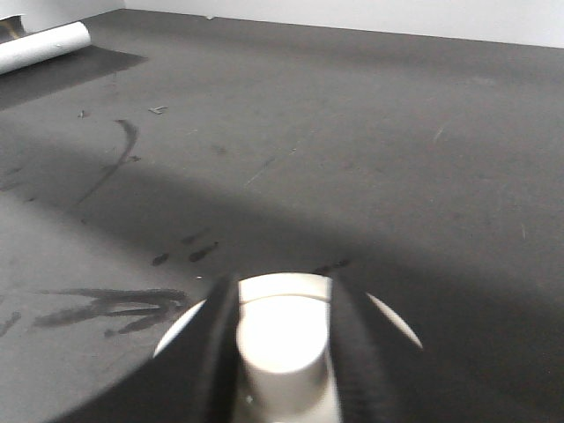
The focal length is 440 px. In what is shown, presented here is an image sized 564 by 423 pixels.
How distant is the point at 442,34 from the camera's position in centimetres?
64.0

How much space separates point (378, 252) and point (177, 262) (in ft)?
0.42

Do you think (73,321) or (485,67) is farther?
(485,67)

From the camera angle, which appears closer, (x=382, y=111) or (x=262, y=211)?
(x=262, y=211)

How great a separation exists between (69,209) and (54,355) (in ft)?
0.43

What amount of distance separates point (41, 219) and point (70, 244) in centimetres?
4.6

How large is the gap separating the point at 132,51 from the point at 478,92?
502 millimetres

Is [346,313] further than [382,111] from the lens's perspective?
No

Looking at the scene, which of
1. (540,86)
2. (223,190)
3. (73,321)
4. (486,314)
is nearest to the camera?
(486,314)

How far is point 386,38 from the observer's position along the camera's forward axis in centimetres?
65.3

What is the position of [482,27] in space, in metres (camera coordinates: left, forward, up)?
(-0.279, 0.610, 0.233)

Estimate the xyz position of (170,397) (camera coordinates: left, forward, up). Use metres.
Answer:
(0.016, 0.065, -0.030)

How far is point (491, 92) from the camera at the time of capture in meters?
0.46

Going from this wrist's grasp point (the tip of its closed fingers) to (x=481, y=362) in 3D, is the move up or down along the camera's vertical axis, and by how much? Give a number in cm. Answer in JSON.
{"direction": "down", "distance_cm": 4.9}

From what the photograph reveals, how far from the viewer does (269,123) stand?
437mm

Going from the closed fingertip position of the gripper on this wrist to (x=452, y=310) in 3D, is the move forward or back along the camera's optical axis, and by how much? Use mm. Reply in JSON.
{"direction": "forward", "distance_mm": 113}

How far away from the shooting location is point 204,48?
2.198 ft

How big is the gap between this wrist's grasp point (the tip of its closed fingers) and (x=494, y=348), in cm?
14.7

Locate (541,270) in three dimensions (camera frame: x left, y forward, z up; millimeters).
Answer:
(-150, 254, -43)

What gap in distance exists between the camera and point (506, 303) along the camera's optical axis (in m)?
0.23

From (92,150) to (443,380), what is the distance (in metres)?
0.40

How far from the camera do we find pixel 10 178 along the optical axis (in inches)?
14.86

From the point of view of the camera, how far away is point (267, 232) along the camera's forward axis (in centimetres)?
29.6

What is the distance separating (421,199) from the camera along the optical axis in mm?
316

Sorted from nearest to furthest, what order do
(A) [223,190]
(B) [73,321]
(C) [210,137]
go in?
1. (B) [73,321]
2. (A) [223,190]
3. (C) [210,137]

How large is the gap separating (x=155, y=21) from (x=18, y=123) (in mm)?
449

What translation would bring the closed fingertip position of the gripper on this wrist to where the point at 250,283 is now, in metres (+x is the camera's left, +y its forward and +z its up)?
(0.009, 0.009, 0.004)
